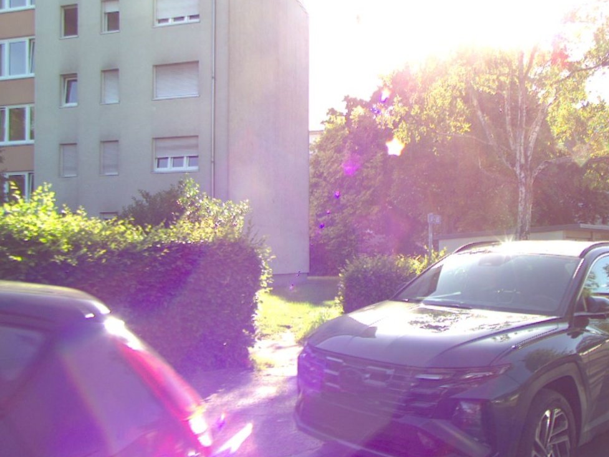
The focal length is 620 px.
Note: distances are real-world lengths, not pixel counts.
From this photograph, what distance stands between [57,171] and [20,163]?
1937 millimetres

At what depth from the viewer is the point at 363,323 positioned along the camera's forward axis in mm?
4301

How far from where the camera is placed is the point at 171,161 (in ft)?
85.3

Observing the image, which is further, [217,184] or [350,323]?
[217,184]

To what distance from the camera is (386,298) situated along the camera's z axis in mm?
4940

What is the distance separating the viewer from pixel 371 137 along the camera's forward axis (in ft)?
151

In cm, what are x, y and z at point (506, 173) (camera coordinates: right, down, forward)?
(880, -232, 2708)

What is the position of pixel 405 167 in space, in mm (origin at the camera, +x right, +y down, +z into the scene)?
(5253, -3037, 32252)

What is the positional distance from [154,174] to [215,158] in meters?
2.46

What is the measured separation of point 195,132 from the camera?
2271 cm

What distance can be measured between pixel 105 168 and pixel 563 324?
22078 millimetres

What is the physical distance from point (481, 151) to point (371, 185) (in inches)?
489

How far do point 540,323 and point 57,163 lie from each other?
23449 millimetres

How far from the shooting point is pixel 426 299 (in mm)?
4777

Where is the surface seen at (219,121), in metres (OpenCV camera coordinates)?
(-3.07, -3.68, 22.41)

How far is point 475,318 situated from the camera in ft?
13.3

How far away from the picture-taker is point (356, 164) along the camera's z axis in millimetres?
42483

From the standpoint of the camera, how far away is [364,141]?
44.6 meters

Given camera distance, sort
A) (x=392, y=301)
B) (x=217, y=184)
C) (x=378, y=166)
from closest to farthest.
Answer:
1. (x=392, y=301)
2. (x=217, y=184)
3. (x=378, y=166)

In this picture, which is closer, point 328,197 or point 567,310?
point 567,310

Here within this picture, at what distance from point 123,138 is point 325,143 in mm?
22788

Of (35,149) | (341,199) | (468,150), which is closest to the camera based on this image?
(35,149)
